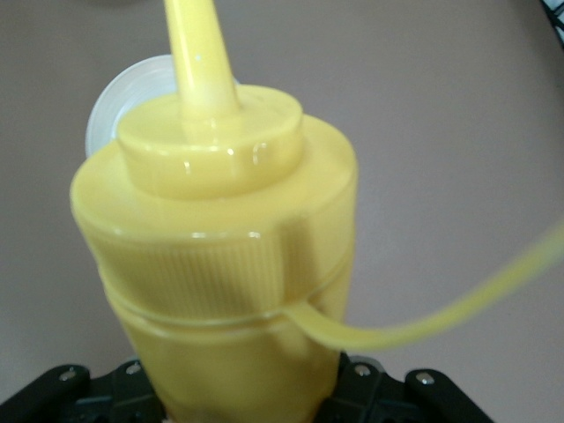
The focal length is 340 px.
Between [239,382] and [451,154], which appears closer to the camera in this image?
[239,382]

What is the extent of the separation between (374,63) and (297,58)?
0.305ft

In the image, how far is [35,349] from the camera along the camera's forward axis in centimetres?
41.7

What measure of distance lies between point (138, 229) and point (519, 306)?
467 millimetres

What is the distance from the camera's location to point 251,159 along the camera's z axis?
0.277 ft

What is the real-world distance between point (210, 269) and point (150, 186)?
0.024m

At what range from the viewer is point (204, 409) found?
95mm

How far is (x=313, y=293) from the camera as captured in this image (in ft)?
0.313

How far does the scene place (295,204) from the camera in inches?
3.42

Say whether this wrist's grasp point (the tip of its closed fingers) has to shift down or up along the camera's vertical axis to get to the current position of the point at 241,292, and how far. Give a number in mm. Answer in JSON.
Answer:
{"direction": "up", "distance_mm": 40}

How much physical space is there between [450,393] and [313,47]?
1.323 ft

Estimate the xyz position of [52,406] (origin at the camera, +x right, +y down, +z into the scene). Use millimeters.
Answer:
(-65, 54, 95)

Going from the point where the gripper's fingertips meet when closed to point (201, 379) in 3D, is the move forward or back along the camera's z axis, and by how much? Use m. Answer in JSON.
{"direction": "back", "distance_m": 0.073}

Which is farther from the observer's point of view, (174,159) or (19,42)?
(19,42)

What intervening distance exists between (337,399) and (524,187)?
42.1 cm

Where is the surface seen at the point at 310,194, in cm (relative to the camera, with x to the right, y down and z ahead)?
(0.7, -0.5, 9.5)

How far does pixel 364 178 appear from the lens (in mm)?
409

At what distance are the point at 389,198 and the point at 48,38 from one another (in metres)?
0.463

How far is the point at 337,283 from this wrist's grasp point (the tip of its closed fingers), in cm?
22.6

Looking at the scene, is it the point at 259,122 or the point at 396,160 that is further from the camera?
the point at 396,160

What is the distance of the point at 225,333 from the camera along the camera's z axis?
0.089m

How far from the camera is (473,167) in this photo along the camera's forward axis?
40.7 centimetres

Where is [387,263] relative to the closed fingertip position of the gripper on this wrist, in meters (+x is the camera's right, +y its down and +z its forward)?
(0.134, 0.000, 0.243)

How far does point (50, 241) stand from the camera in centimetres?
41.7

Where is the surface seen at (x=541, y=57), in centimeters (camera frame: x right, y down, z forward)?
(31.0, -18.7, 40.8)
